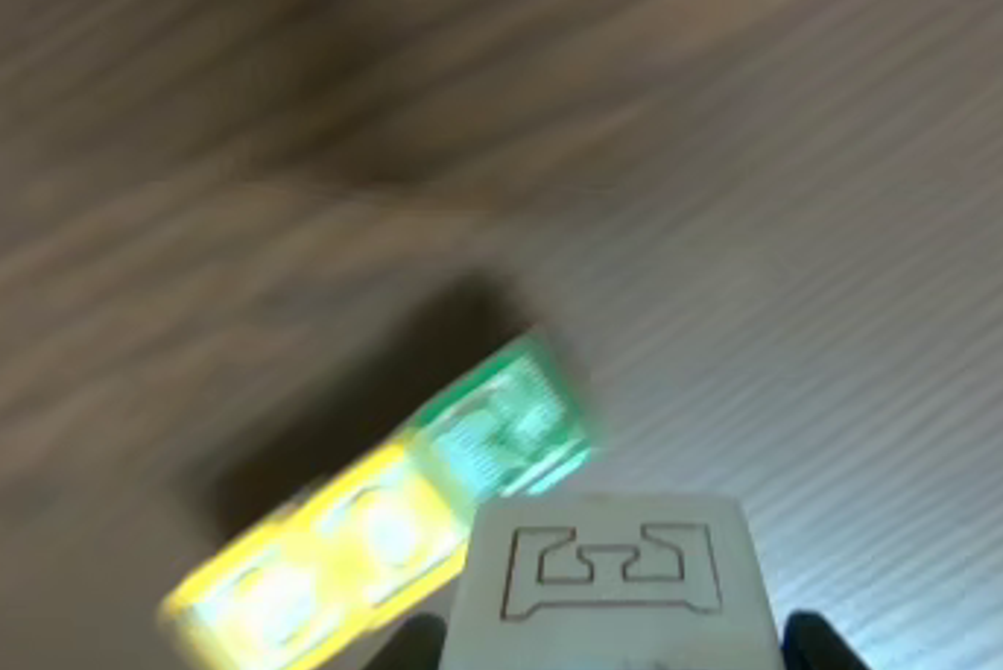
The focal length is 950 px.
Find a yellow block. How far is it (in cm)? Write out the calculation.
Pixel: (334, 566)
Endpoints: (194, 656), (440, 498)
Size in the image = sqrt((440 - 194)**2 + (656 - 498)**2) = 292 px
True size ~ 6.1 cm
Depth = focal length * true size / size in the image = 950 * 6.1 / 292 = 19.8 cm
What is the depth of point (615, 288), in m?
0.22
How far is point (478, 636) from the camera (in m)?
0.08
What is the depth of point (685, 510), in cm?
9.9
